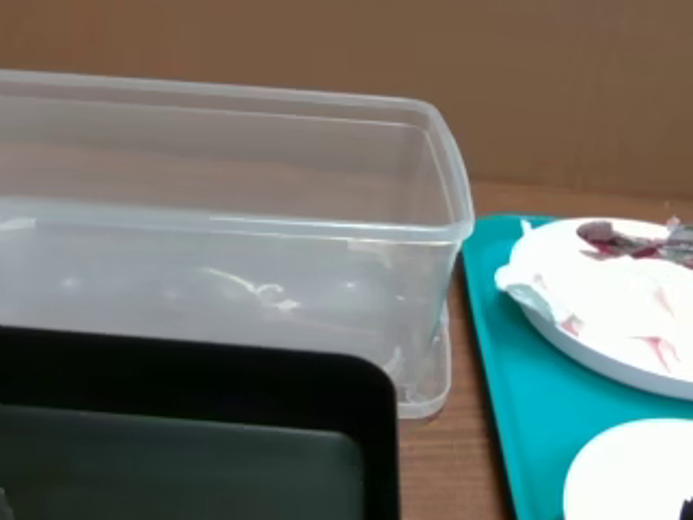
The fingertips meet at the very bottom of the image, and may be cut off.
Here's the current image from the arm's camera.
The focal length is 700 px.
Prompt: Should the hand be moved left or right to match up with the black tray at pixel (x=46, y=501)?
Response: left

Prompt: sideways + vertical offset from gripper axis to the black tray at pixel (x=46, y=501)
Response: left: 125 mm and down: 143 mm

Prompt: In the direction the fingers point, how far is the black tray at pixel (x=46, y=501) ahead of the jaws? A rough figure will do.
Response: approximately 145 mm

